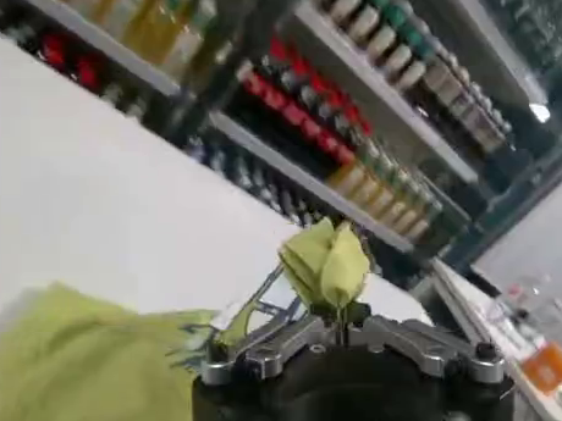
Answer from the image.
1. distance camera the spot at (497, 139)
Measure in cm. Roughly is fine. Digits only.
135
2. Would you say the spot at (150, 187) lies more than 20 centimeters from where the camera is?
Yes
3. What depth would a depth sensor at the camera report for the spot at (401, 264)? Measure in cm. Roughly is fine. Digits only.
151
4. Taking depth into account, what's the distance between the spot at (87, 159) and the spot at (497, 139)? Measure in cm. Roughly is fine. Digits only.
134
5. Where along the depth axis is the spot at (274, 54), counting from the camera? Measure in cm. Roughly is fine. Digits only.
106
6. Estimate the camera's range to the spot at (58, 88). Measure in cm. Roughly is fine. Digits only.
49
